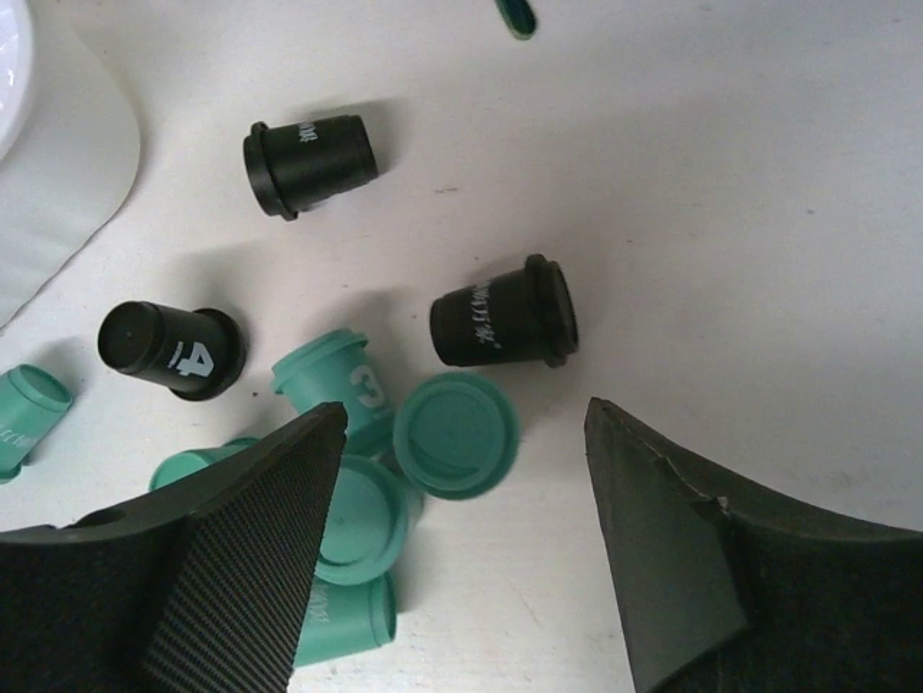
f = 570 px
Q: A hand reaching in from which edge of the photo is more likely to knock the black capsule @ (169,350), left or right?
A: left
Q: If this photo were turned upside down, would the black capsule @ (169,350) show up to the right or left of the teal capsule @ (336,378)?
A: right
